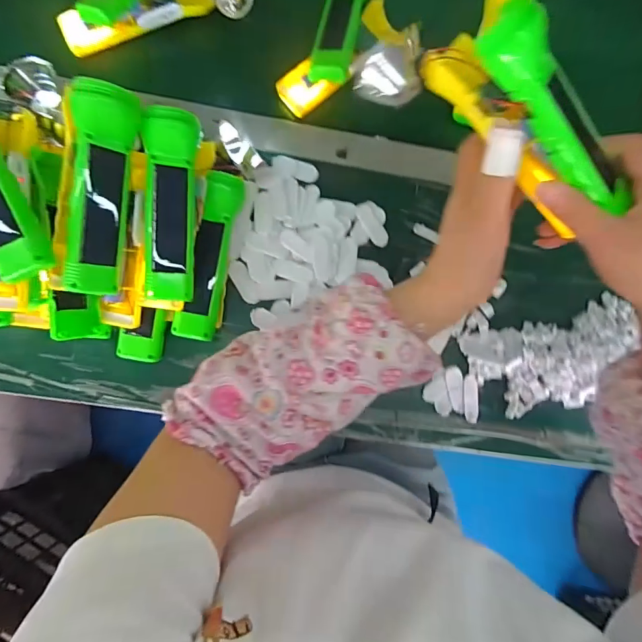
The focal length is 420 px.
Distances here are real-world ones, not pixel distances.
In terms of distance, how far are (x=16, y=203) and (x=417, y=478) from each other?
517mm

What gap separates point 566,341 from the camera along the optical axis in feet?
1.541

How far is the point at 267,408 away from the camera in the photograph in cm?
30.4

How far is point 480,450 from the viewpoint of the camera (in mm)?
469

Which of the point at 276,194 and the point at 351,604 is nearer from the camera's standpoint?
the point at 351,604

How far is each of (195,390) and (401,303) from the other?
0.168 m

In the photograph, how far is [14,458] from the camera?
2.884 feet

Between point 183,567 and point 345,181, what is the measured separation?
0.393m

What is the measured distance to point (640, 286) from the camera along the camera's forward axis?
0.283 meters

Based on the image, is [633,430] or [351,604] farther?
[633,430]

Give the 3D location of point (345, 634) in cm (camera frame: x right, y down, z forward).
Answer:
(1.3, 16.9, 22.5)

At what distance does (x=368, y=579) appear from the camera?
260mm

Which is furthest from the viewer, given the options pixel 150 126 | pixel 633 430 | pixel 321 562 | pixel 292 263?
pixel 292 263

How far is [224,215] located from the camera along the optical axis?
1.330 ft

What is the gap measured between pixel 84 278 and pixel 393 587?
0.315 m

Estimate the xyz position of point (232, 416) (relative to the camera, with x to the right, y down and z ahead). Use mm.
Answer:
(-66, 71, 311)

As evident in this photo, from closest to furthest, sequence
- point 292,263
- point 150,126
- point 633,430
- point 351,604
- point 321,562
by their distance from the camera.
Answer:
point 351,604 → point 321,562 → point 633,430 → point 150,126 → point 292,263

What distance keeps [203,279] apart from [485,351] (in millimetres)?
317

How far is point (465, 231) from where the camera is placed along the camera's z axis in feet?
0.953

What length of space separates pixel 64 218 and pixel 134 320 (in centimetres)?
10.3

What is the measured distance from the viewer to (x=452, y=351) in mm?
466

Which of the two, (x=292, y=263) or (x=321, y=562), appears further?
(x=292, y=263)

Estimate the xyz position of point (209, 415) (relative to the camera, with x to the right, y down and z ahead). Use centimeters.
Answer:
(-8.3, 7.0, 31.1)
